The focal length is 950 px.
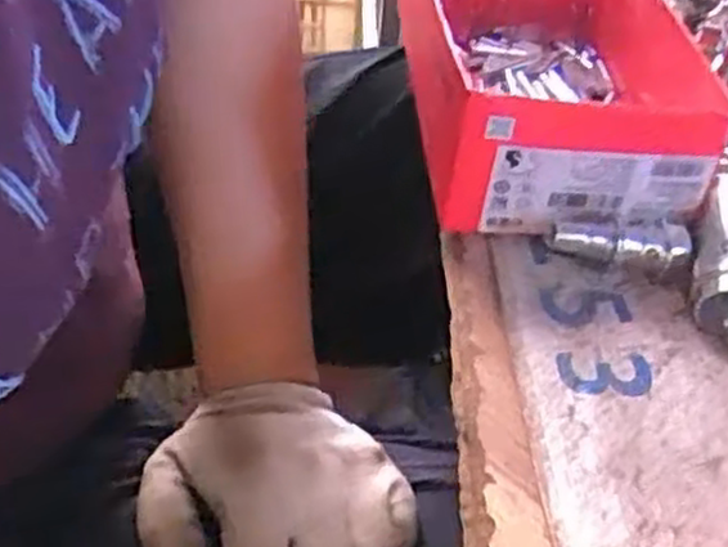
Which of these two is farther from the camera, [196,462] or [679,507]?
[196,462]

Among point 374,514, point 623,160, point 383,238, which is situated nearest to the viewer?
point 623,160

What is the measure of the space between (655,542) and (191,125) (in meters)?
0.258

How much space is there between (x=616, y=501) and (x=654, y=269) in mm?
111

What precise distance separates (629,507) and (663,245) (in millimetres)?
111

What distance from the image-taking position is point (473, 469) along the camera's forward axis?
0.283 meters

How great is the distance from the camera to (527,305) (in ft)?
1.093

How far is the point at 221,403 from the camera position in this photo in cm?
43.7

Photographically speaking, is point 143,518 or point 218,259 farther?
point 218,259

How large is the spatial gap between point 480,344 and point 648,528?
0.268ft

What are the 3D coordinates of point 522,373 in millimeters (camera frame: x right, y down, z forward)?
(52, 33, 308)

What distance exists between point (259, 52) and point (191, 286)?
11.0 cm

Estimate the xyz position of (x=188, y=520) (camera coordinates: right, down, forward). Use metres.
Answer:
(-0.069, 0.097, 0.376)

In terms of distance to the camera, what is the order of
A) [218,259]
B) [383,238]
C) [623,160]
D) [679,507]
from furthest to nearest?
[383,238] → [218,259] → [623,160] → [679,507]

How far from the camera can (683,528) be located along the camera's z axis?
269 millimetres

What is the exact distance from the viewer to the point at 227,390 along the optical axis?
1.434 feet

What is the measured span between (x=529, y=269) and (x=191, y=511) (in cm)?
16.3

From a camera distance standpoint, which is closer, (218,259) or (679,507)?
(679,507)

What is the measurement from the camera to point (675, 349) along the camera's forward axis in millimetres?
317

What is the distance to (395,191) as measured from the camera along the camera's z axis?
92.6 centimetres

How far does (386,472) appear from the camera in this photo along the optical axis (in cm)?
39.8

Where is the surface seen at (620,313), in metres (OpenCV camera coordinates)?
(0.091, 0.014, 0.333)

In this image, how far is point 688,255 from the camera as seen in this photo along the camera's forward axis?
1.137 feet
